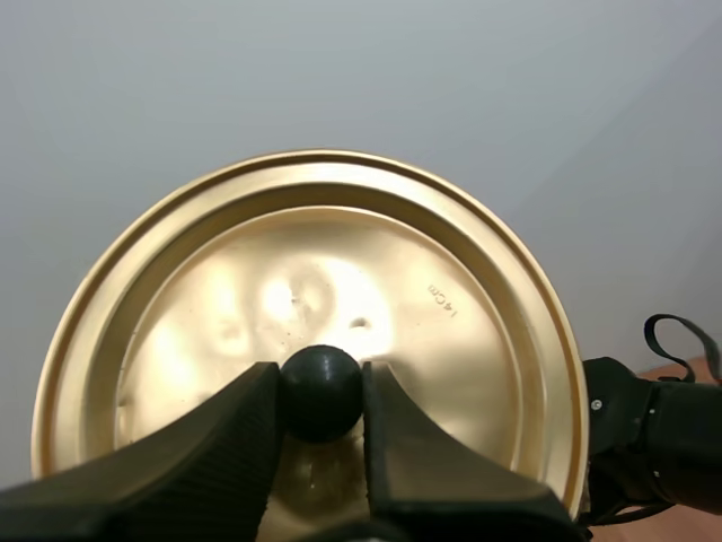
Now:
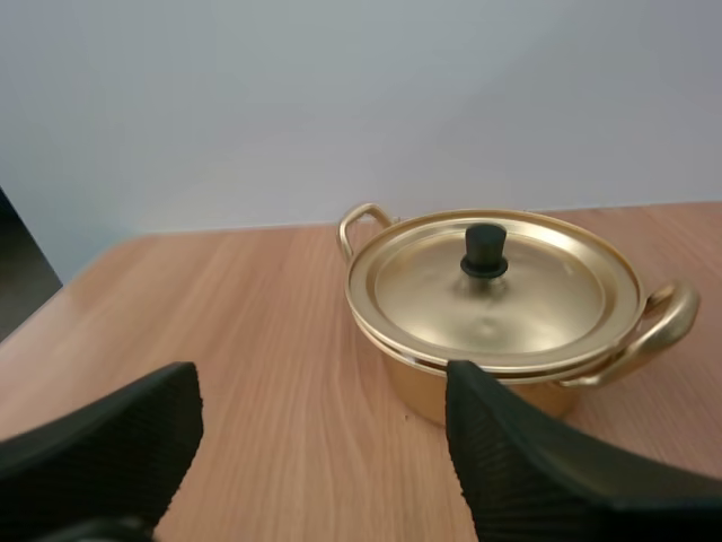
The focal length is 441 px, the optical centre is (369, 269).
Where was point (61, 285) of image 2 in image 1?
out of view
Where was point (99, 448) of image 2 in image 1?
on the gripper
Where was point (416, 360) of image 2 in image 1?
out of view
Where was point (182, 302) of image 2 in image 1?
out of view
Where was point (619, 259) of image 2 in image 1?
out of view
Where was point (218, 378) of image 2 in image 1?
out of view
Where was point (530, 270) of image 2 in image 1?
out of view
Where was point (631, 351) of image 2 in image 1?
out of view
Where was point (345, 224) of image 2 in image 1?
out of view
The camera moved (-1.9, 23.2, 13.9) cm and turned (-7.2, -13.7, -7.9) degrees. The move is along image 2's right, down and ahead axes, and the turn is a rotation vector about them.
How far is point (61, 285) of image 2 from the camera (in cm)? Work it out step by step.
In image 1: out of view, so can't triangulate
Depth by eye ≈ 58.2 cm
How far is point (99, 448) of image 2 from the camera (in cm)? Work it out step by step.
In image 1: it moves with the camera, so can't triangulate
Depth by eye ≈ 7.7 cm
